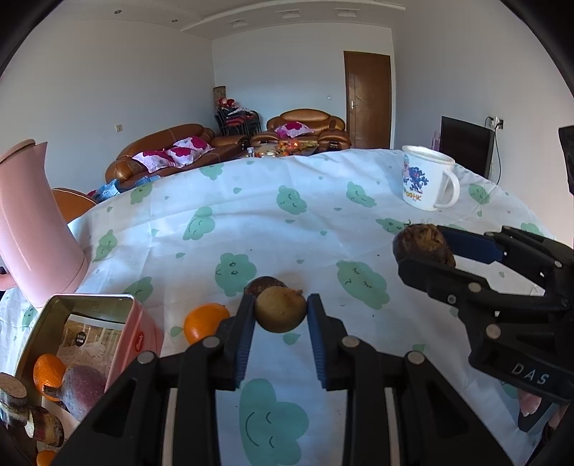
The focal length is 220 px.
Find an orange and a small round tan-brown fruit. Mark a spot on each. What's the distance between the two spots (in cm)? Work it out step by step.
Orange: at (202, 322), depth: about 14.1 cm
Small round tan-brown fruit: at (280, 308), depth: about 10.3 cm
Offset across the image: about 6.0 cm
Depth offset = 14.1 - 10.3 = 3.8 cm
Distance = sqrt(offset across the image^2 + depth offset^2) = sqrt(6.0^2 + 3.8^2) = 7.1 cm
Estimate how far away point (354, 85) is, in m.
3.095
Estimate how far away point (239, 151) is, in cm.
300.2
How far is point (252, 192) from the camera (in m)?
0.344
